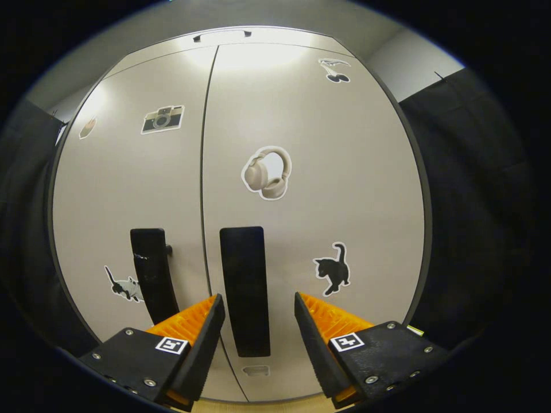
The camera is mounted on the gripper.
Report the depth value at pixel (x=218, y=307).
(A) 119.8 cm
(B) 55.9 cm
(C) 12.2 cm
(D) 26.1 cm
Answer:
(C)
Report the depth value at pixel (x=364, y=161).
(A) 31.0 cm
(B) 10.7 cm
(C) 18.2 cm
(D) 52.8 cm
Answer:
(C)
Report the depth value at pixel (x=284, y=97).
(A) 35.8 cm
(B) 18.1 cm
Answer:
(B)
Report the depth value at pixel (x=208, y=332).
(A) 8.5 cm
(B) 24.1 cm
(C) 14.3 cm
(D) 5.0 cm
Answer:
(A)
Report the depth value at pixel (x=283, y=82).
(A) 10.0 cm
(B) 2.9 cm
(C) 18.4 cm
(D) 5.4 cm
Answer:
(C)
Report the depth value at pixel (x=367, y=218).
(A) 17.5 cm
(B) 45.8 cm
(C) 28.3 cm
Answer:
(A)
